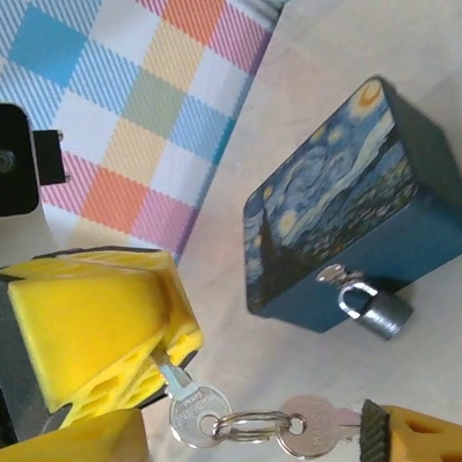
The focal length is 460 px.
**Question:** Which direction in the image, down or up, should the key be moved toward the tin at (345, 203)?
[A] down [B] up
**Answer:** [B] up

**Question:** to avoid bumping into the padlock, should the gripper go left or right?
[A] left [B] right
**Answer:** [A] left

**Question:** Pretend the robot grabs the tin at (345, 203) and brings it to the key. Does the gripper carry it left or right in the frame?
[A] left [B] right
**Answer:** [A] left

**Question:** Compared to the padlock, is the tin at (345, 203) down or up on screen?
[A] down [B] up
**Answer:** [B] up

